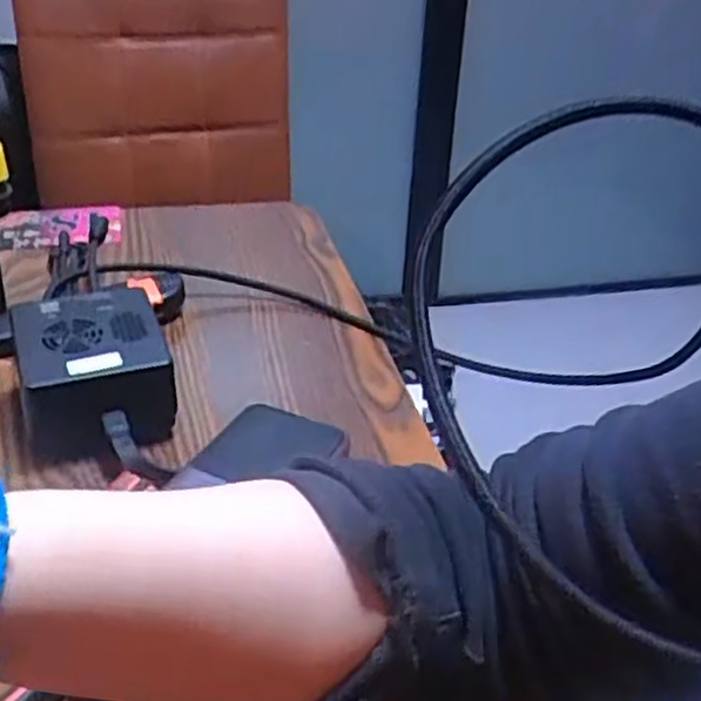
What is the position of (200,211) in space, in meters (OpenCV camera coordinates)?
(-0.117, -0.107, 0.656)

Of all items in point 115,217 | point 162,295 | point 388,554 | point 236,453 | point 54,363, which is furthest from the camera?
point 115,217

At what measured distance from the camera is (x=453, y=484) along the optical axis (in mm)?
287

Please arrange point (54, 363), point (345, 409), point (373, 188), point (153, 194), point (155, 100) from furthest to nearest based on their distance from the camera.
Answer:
point (373, 188)
point (153, 194)
point (155, 100)
point (345, 409)
point (54, 363)

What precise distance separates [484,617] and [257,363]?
0.267m

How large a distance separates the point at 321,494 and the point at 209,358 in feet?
0.859

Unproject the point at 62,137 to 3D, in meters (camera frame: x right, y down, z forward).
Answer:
(-0.413, -0.305, 1.208)

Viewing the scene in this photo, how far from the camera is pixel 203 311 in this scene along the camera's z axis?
559 millimetres

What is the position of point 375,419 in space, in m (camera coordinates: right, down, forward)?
(0.013, 0.038, 0.467)

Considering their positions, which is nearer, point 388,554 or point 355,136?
point 388,554

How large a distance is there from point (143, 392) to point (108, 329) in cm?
4.1

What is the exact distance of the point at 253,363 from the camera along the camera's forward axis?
507mm

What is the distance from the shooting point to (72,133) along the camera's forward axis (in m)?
1.191

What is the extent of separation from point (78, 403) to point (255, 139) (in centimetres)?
93.4

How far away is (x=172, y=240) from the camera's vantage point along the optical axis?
0.616 metres

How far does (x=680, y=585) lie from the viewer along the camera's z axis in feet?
0.750

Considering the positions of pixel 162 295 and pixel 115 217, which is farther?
pixel 115 217

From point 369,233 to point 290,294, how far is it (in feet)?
4.103

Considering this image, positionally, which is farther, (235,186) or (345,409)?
(235,186)

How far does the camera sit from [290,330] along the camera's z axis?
0.541 m

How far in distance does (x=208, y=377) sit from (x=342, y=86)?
0.946 metres

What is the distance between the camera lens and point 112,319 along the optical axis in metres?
0.440

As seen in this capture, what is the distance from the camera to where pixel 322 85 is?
4.377 ft
